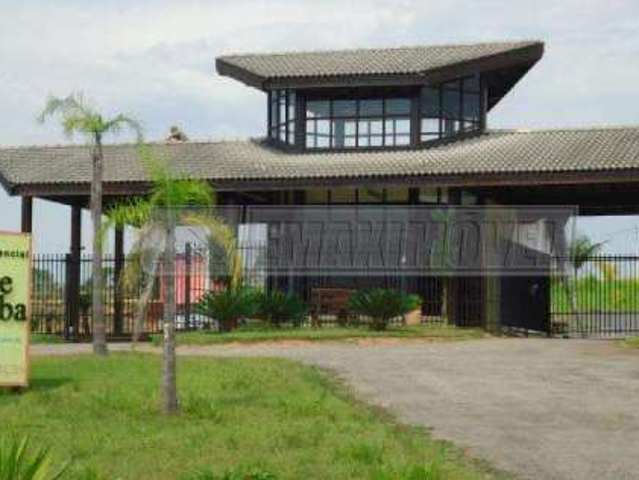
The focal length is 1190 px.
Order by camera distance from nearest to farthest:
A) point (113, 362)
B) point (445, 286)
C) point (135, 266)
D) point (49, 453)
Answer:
point (49, 453) → point (135, 266) → point (113, 362) → point (445, 286)

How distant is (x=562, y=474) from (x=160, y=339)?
16.5 meters

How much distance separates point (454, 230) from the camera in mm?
29629

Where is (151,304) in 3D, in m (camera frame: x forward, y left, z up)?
(30.73, 4.34, -1.67)

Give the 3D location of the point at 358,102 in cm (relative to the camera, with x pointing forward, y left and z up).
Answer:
(3225, -107, 373)

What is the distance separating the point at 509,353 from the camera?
840 inches

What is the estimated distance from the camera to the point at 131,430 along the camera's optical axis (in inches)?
478

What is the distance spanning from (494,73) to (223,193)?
8.39m

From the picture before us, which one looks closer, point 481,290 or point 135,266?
point 135,266

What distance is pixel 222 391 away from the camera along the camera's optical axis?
49.7ft

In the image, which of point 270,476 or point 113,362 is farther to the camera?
point 113,362

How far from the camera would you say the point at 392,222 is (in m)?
30.2

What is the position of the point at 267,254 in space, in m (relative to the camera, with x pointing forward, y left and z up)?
(31.11, 1.35, -0.38)

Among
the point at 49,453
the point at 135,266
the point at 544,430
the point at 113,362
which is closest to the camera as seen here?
the point at 49,453

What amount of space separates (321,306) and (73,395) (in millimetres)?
14808

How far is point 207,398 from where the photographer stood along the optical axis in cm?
1421

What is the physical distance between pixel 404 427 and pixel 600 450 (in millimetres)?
2213

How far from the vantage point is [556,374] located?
17.7 m

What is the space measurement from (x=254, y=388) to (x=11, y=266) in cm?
384

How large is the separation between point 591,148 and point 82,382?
634 inches

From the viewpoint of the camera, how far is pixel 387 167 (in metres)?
28.8

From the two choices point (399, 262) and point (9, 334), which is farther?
point (399, 262)

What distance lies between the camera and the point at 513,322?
32040 mm
